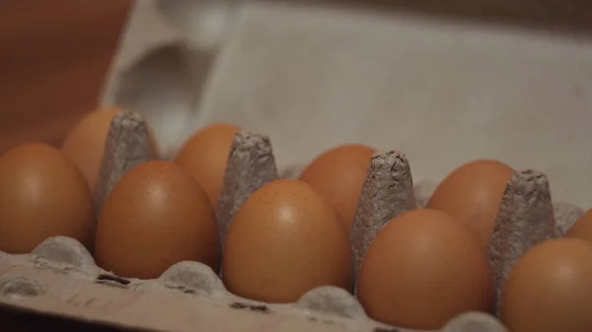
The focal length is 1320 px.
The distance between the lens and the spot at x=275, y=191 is 47 centimeters.
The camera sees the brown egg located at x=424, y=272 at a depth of 43 centimeters.
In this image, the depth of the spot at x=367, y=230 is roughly 48 centimeters.
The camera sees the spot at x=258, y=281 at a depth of 46 centimeters.
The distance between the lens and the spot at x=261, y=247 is 46 centimeters.
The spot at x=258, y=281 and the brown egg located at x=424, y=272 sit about 6 centimeters from each other.
